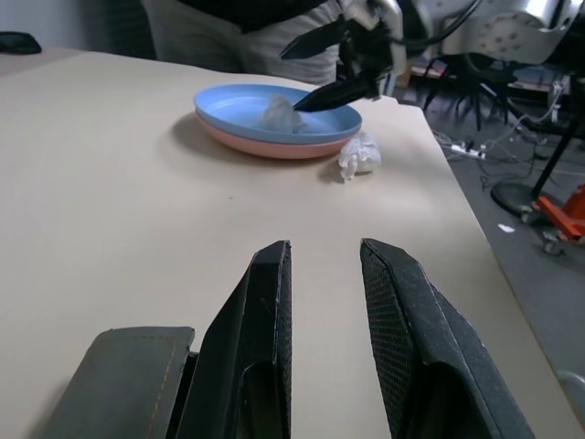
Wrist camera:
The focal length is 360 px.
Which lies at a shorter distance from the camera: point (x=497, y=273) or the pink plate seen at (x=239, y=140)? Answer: point (x=497, y=273)
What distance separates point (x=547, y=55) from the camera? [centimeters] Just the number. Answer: 33.0
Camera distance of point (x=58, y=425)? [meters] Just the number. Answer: 0.118
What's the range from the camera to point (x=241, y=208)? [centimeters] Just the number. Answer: 29.2
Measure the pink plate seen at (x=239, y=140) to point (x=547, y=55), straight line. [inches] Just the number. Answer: 11.7
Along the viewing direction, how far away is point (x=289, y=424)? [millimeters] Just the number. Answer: 73
